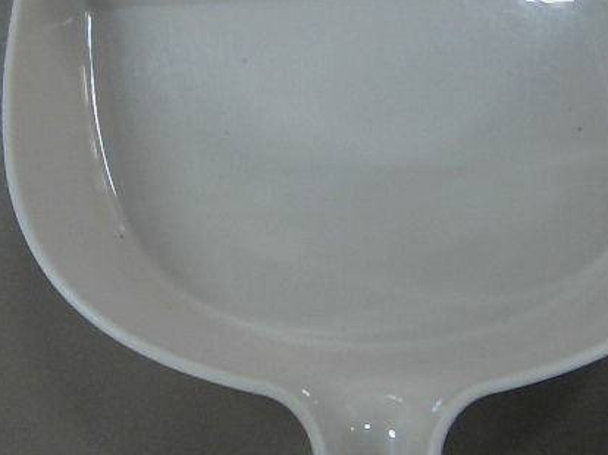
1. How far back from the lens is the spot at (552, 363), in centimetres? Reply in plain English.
The camera is 16.7 cm from the spot at (552, 363).
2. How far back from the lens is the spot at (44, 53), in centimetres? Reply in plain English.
The camera is 23.2 cm from the spot at (44, 53).
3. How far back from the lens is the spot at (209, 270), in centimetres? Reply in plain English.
The camera is 23.4 cm from the spot at (209, 270).
